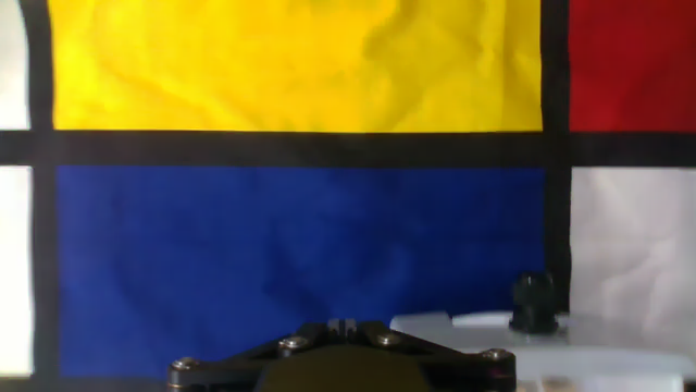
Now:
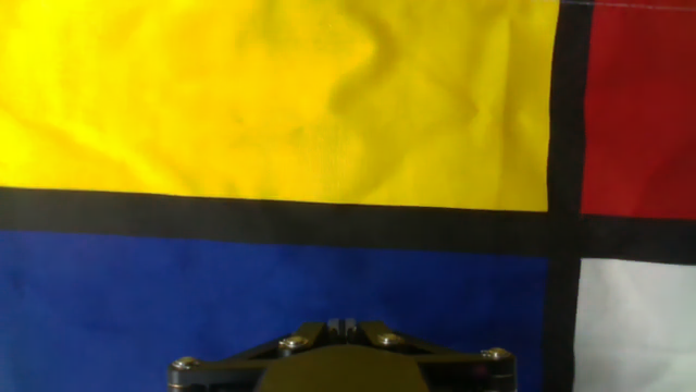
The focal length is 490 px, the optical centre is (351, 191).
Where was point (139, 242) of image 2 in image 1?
[216, 169]
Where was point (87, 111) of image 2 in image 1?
[170, 66]
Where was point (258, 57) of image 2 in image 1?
[304, 16]
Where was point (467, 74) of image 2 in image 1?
[473, 21]
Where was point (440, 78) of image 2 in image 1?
[452, 26]
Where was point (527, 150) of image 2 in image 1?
[525, 81]
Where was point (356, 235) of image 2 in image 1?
[388, 157]
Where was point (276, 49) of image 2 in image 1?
[318, 9]
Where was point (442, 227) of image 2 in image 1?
[457, 147]
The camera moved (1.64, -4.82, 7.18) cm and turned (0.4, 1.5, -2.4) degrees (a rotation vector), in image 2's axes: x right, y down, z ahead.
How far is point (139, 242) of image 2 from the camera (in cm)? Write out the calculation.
In image 1: (216, 169)
Lens distortion: small
Corrected for the turn = (216, 169) rotated by (-0.4, -1.5, 2.4) degrees = (203, 166)
Parallax in y = 166 - 242 = -76 px
Pixels from centre = 166 - 191 = -25 px
Depth = (focal length * move down - pixels from centre * move ahead) / parallax = (490 * (-4.82) - (-25) * 7.18) / (-76) = (-2361.8 - (-179.5)) / (-76) = -2182.3 / (-76) = 28.7 cm
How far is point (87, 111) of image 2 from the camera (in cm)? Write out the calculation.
In image 1: (170, 66)
Lens distortion: small
Corrected for the turn = (170, 66) rotated by (-0.4, -1.5, 2.4) degrees = (161, 61)
Parallax in x = 161 - 87 = 74 px
Pixels from centre = 161 - 351 = -190 px
Depth = (focal length * move right - pixels from centre * move ahead) / parallax = (490 * 1.64 - (-190) * 7.18) / 74 = (803.6 - (-1364.2)) / 74 = 2167.8 / 74 = 29.3 cm
